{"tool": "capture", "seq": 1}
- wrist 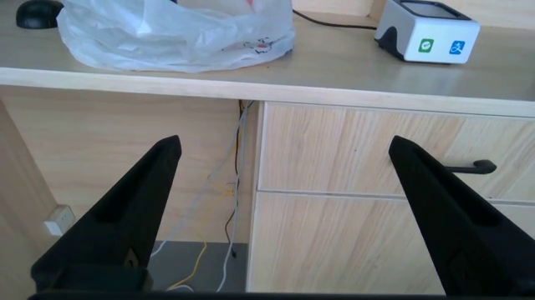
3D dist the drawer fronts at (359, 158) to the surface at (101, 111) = 780 millimeters
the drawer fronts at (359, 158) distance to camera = 312 millimeters
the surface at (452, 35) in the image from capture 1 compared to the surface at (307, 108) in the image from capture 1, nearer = the surface at (307, 108) in the image from capture 1
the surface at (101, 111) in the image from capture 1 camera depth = 794 millimeters
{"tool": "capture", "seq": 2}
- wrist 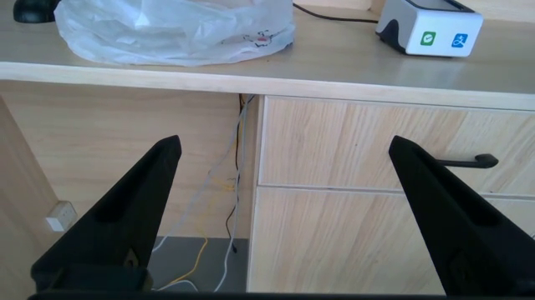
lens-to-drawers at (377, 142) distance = 301 millimeters
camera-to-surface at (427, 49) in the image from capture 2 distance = 368 millimeters
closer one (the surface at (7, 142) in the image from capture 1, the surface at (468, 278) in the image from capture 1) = the surface at (468, 278) in the image from capture 1
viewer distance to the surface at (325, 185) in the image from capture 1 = 340 millimeters
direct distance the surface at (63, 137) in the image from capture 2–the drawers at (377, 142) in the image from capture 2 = 957 millimeters
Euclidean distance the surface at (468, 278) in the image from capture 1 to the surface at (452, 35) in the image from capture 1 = 397 millimeters
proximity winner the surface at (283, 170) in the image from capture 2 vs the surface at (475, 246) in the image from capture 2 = the surface at (475, 246) in the image from capture 2
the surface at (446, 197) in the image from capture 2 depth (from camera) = 87 millimeters
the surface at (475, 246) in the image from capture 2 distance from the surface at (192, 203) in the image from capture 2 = 1050 millimeters
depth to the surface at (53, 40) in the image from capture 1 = 342 millimeters
